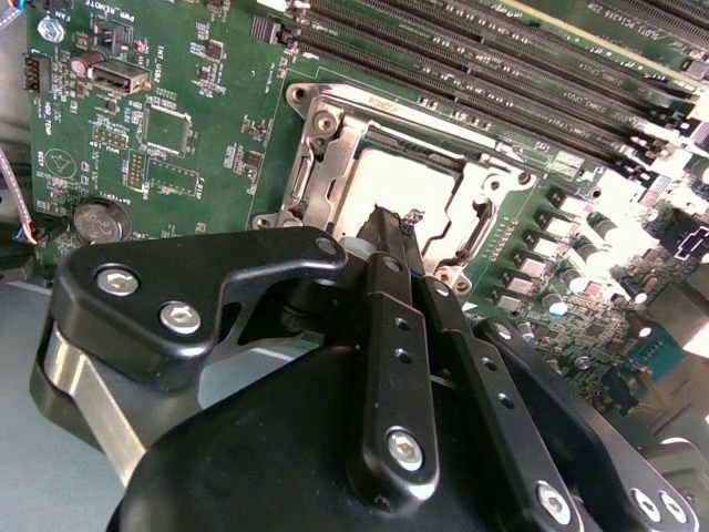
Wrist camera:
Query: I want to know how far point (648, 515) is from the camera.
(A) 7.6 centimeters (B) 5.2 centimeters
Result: (A)
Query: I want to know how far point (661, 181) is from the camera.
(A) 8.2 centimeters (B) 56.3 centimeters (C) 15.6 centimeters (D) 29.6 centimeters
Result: (C)
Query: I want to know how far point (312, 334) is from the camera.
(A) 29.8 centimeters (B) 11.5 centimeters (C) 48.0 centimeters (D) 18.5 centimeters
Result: (B)
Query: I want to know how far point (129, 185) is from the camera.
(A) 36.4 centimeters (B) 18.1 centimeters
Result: (B)
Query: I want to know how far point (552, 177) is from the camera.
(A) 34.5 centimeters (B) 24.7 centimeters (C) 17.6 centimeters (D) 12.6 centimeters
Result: (C)
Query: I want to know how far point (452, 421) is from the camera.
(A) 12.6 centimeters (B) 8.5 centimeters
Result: (B)
